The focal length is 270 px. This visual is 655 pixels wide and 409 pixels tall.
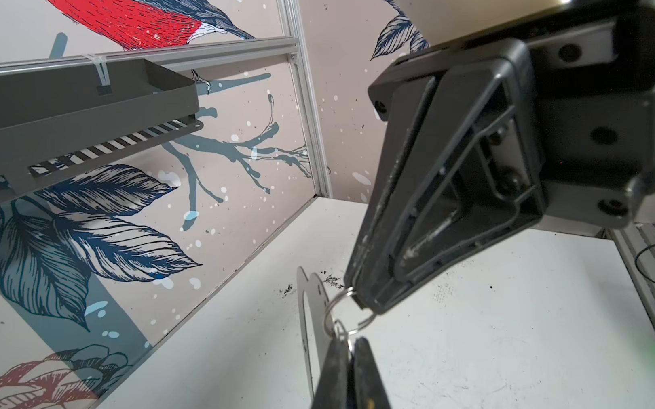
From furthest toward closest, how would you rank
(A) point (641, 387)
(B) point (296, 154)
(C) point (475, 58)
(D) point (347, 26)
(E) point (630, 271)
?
(B) point (296, 154) > (D) point (347, 26) > (E) point (630, 271) > (A) point (641, 387) > (C) point (475, 58)

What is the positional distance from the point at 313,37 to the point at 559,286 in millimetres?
735

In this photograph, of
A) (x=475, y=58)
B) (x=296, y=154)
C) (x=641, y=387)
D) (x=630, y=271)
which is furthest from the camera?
(x=296, y=154)

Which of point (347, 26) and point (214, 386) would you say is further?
point (347, 26)

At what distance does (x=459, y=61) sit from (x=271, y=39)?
0.655m

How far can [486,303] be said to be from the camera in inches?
17.55

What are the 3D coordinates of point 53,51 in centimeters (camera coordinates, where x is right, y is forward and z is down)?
(-36.7, 38.8, -19.4)

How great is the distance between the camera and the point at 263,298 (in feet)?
1.808

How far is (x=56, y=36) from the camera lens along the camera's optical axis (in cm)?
38.9

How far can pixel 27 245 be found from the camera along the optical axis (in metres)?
0.394

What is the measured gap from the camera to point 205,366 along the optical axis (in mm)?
457

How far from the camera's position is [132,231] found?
493 millimetres

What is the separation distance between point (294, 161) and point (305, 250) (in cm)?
27.7

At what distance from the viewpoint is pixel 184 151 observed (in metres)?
0.552

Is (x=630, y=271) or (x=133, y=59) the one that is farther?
(x=630, y=271)

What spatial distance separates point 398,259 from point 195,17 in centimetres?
62.8

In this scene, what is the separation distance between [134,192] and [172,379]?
289mm

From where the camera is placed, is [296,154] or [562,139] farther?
[296,154]

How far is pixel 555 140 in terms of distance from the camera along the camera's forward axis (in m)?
0.091

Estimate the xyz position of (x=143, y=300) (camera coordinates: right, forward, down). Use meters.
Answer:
(-0.325, 0.518, 0.159)

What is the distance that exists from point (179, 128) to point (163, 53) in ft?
0.503

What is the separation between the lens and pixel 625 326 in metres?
0.370

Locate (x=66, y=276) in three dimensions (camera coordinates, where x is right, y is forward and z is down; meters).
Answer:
(-0.378, 0.429, 0.097)
